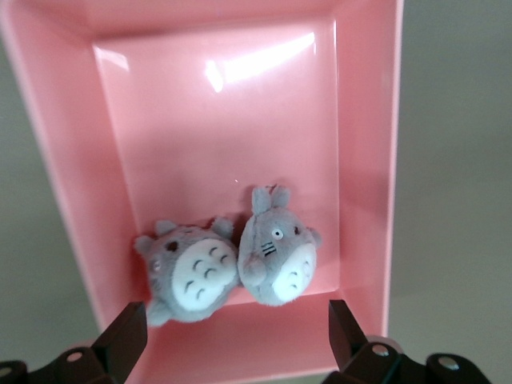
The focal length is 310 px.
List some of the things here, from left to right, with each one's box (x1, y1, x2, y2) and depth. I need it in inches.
1. pink plastic bin: [1, 0, 402, 384]; 11.5 in
2. gray plush toy: [134, 218, 239, 326]; 11.1 in
3. gray plush toy: [238, 186, 322, 306]; 10.8 in

